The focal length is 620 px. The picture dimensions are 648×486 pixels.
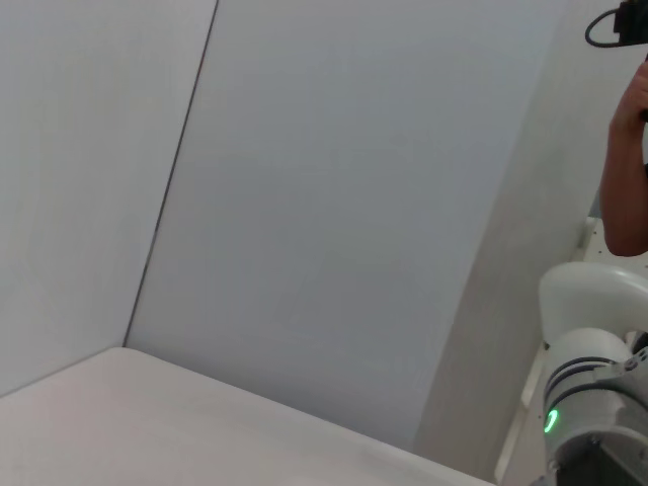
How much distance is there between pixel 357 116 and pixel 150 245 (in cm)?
29.4

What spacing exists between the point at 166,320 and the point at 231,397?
0.416 ft

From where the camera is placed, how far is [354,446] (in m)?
0.683

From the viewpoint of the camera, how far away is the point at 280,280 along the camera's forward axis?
28.98 inches

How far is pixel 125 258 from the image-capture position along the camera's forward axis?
2.341ft

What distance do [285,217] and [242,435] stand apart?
0.827 feet

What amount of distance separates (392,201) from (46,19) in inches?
15.84

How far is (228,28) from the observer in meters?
0.719

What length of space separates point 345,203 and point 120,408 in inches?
12.92

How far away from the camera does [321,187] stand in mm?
724

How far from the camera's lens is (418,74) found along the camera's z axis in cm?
70.5

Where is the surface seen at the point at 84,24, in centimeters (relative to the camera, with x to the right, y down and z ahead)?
(-19.0, -18.1, 51.0)

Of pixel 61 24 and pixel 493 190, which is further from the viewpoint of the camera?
pixel 493 190

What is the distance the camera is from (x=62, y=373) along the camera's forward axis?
2.084ft

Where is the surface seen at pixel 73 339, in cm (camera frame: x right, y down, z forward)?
(-25.6, 9.9, 65.5)

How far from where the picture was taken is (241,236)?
2.416ft

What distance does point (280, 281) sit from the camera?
0.736 meters

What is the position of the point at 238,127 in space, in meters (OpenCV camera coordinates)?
(-0.093, -0.140, 0.727)

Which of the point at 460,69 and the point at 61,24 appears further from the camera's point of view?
the point at 460,69

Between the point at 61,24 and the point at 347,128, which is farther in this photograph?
the point at 347,128

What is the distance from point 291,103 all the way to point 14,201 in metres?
0.335
